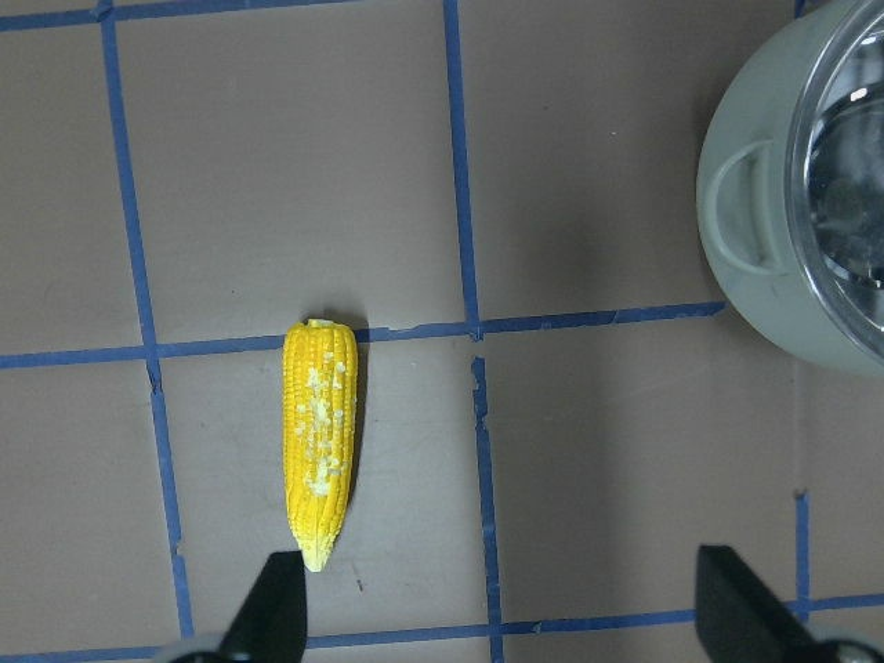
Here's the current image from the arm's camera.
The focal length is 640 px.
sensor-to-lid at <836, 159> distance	0.414 m
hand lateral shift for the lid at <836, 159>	right 0.238 m
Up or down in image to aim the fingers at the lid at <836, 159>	up
